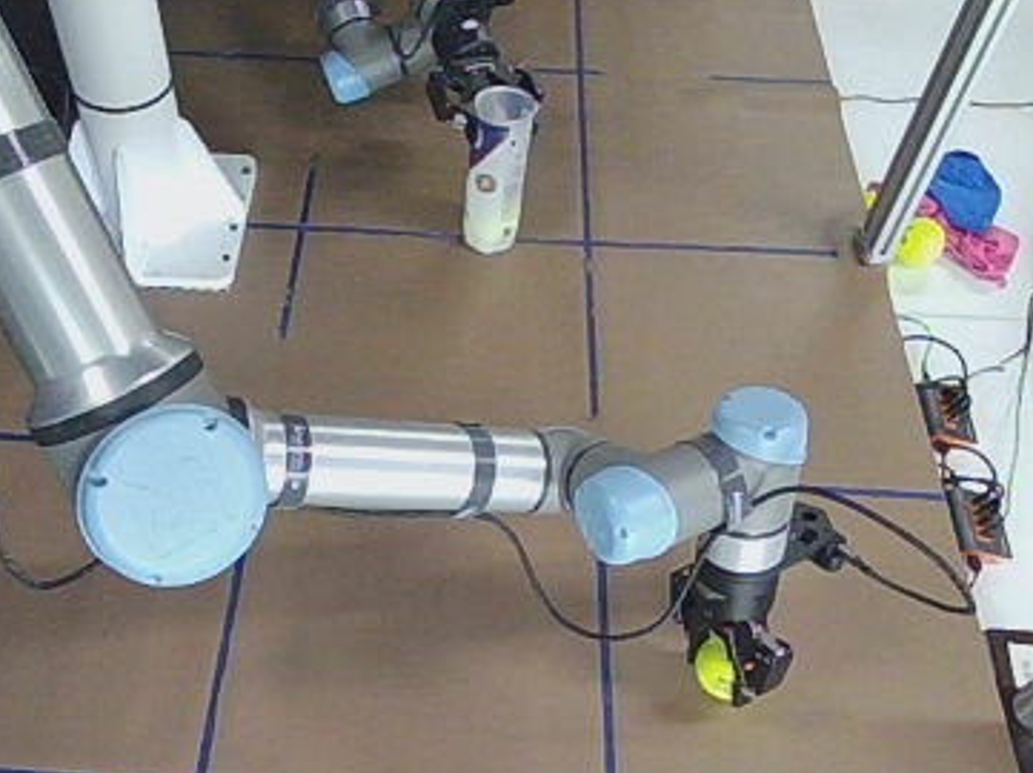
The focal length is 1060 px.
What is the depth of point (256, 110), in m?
1.63
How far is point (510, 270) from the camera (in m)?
1.43
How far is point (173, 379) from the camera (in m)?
0.64
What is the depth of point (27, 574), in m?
1.15
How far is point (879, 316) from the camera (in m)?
1.39
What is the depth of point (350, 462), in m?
0.84
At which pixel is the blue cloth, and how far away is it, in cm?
(962, 184), 167.9 cm
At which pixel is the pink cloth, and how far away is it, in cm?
(991, 253), 157.8 cm
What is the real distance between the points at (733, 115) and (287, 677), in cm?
113.9
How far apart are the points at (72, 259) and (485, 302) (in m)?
0.85
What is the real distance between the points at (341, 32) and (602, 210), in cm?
44.5
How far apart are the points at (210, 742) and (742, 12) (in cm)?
150.8
